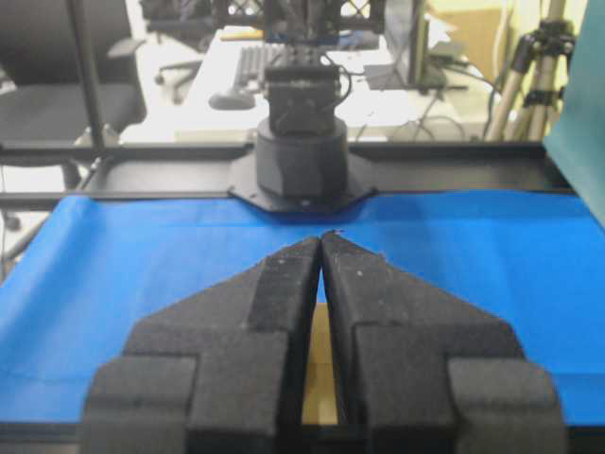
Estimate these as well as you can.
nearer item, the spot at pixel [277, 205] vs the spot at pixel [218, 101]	the spot at pixel [277, 205]
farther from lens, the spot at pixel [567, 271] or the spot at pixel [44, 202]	the spot at pixel [44, 202]
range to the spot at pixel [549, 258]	64.4 centimeters
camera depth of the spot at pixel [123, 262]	64.3 centimeters
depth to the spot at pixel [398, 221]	71.1 centimeters
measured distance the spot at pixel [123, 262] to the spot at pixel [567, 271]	45.7 centimeters
